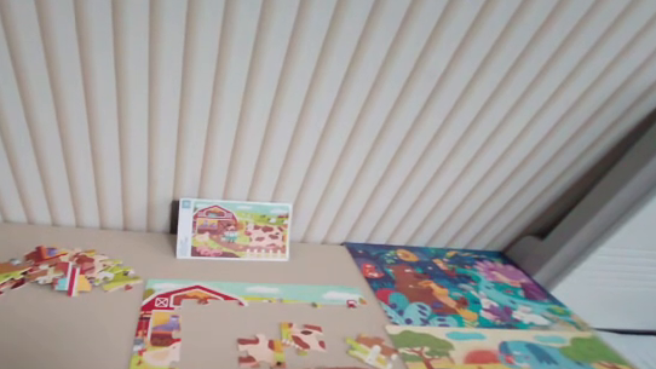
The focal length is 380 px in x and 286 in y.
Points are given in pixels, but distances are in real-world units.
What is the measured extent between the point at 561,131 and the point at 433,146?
169 mm

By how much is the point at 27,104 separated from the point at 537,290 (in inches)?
32.38

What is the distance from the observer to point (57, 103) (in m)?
0.42

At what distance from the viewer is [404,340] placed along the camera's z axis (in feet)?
1.56

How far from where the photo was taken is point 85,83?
418mm

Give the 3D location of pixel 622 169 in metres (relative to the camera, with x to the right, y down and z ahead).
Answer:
(0.385, -0.015, 0.662)

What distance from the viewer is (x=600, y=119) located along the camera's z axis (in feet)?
2.11

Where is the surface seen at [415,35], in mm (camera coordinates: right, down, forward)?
(86, -214, 512)

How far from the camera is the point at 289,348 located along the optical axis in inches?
15.96

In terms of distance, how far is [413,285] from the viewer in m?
0.60

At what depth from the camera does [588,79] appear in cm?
59.9

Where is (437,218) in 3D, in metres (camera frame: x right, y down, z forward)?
(0.171, 0.082, 0.696)

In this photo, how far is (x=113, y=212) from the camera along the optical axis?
0.52 meters

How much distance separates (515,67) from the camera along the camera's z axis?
0.56 meters
